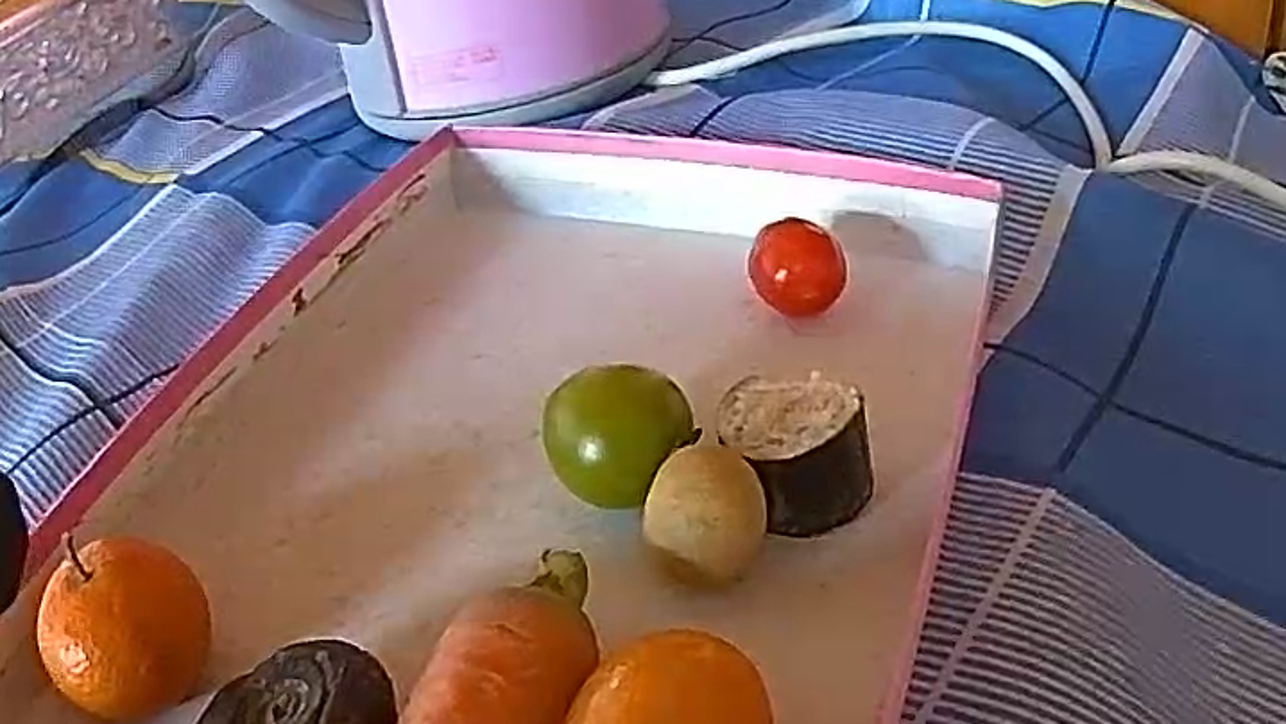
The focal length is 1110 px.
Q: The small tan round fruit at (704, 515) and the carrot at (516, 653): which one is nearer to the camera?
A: the carrot
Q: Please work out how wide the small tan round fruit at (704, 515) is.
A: 2.6 cm
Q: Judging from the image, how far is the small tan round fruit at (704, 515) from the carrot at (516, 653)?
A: 5.2 cm
